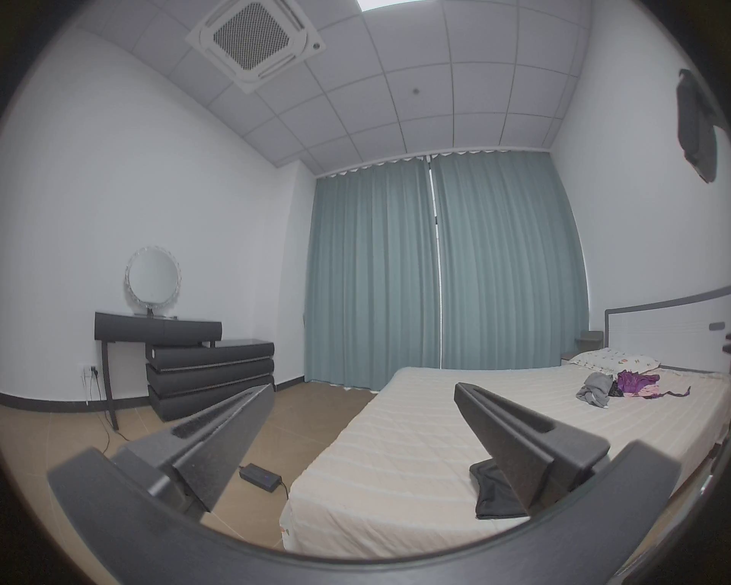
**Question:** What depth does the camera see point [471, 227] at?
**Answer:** Point [471, 227] sits about 190.8 cm away.

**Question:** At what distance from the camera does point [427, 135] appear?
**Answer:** Close to 188.6 cm.

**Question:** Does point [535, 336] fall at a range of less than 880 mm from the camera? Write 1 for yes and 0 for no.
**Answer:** 0

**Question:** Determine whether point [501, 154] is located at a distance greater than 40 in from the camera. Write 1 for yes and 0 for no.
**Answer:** 1

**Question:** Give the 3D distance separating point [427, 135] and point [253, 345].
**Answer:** It comes to 300.4 cm.

